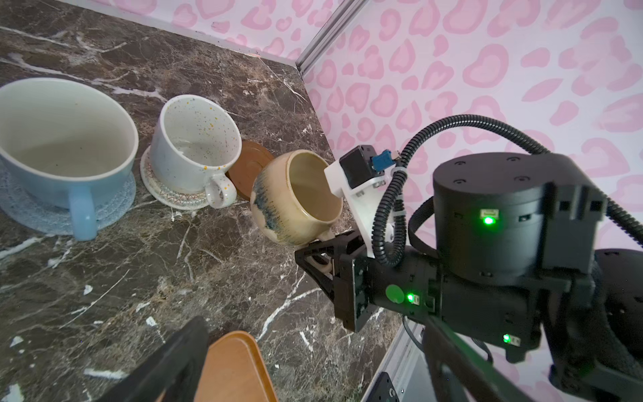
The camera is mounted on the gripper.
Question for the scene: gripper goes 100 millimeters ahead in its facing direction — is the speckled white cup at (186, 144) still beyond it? yes
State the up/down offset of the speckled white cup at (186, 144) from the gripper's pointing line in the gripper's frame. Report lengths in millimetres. up 8
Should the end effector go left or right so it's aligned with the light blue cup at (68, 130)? left
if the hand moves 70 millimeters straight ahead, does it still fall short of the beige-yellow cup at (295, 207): yes
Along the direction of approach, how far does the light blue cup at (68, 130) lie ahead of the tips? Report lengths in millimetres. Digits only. 167
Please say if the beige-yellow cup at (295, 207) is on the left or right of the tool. left
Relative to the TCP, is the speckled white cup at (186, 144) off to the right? no
